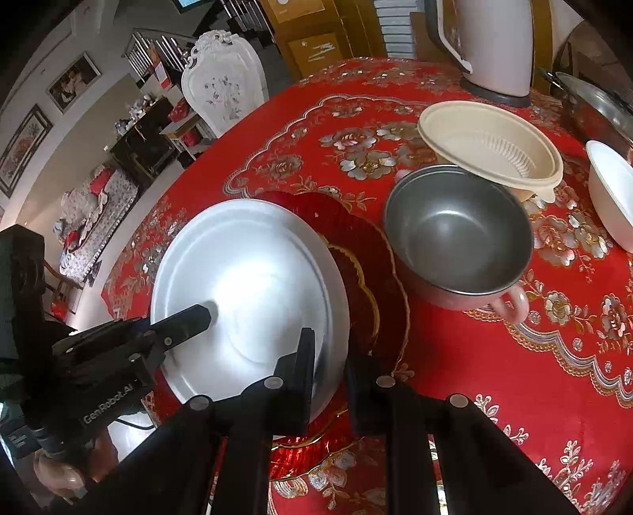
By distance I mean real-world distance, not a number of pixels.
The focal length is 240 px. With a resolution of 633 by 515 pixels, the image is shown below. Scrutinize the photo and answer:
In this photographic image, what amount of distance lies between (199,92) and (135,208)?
97.68 inches

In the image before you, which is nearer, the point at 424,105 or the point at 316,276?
the point at 316,276

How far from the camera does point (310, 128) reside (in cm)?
31.4

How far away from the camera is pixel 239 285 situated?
0.159 meters

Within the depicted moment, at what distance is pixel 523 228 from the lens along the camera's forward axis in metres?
0.117

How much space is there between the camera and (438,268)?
0.164m

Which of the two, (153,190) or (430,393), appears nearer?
(430,393)

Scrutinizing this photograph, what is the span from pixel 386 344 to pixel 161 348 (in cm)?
12.6

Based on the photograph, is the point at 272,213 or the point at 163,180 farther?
the point at 163,180

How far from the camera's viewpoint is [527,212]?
16.0cm

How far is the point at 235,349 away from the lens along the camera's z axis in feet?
0.510

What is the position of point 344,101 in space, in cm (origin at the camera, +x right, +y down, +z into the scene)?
(3.6, -28.9, 33.7)

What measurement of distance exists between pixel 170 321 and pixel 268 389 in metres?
0.093

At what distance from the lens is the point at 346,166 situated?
0.247 metres

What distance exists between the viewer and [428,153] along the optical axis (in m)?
0.224

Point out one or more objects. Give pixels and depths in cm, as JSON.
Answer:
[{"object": "steel bowl", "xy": [459, 238], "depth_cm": 16.7}, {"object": "red plate", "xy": [372, 285], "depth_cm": 13.4}]

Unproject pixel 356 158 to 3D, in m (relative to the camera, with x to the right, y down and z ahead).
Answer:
(0.037, -0.128, 0.250)

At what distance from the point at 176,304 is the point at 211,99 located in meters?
0.997
